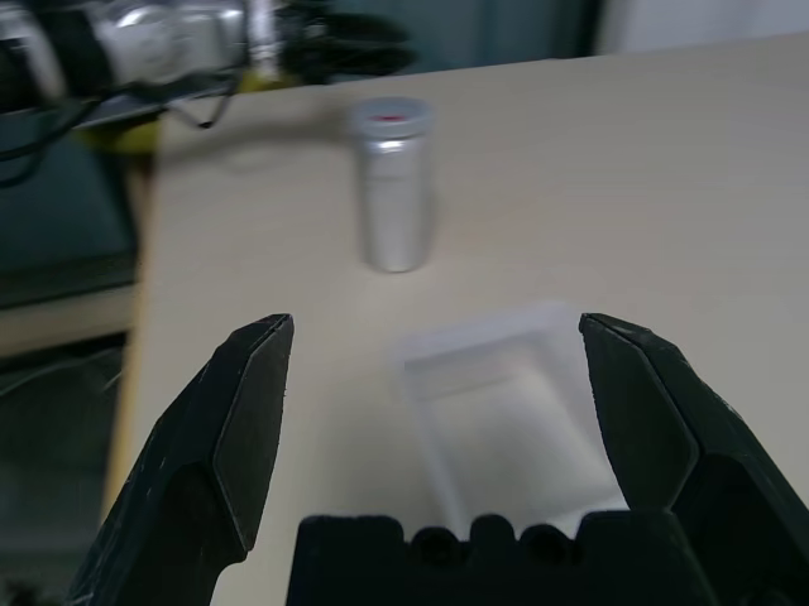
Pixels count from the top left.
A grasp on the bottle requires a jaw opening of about 2.0 in.
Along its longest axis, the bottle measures 4.7 in.
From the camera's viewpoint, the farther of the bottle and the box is the bottle.
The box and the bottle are 6.4 in apart.
